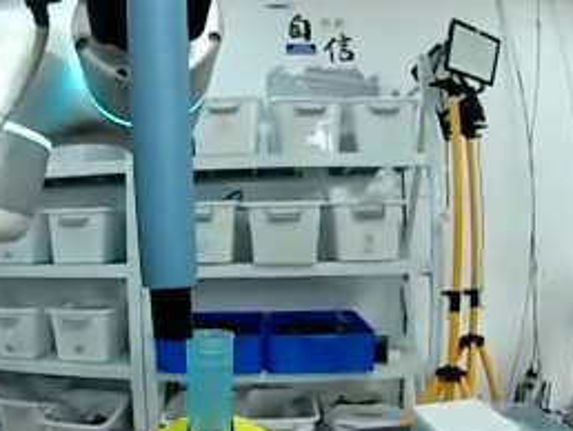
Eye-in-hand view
(1) How far is the spot at (343, 409) from where the picture was taken? Roughly is fine.
Solution: Roughly 1.9 m.
(2) The spot at (81, 321) is how far from the camera? Roughly is fine.
Solution: Roughly 1.7 m.
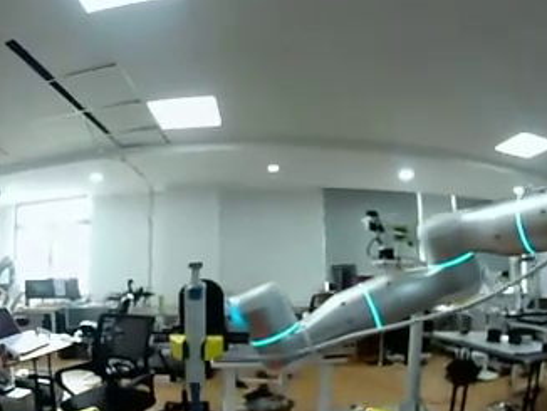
(3) How far is the spot at (430, 207) from where the picture was taken? Roughly is fine.
Solution: Roughly 5.8 m.
(4) The spot at (299, 275) is how far from the camera? Roughly is fine.
Solution: Roughly 5.3 m.
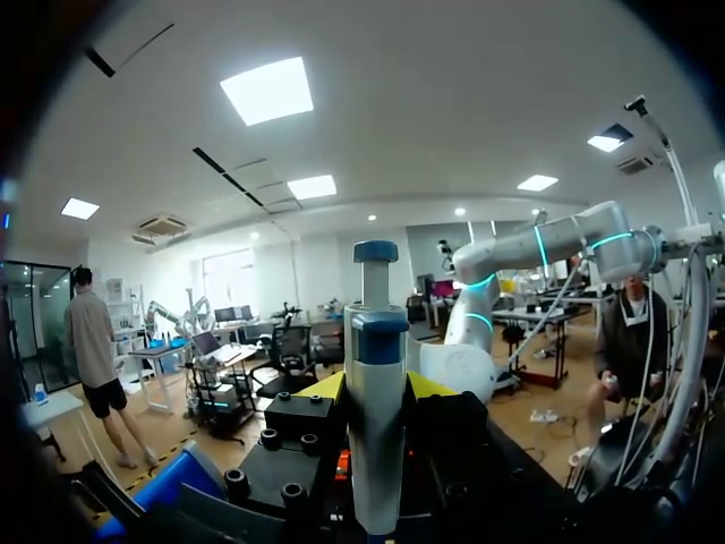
(5) How far is the spot at (198, 309) from where the picture was taken? Roughly is fine.
Solution: Roughly 2.6 m.
(6) The spot at (403, 224) is how far from the camera? Roughly is fine.
Solution: Roughly 5.3 m.
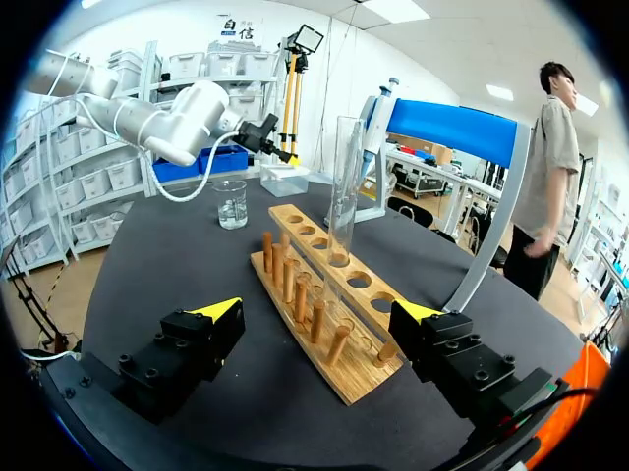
(7) How far is the spot at (375, 59) from where the picture was taken? Roughly is fine.
Solution: Roughly 2.3 m.
(8) The spot at (218, 247) is how far from the camera? Roughly is fine.
Solution: Roughly 0.3 m.
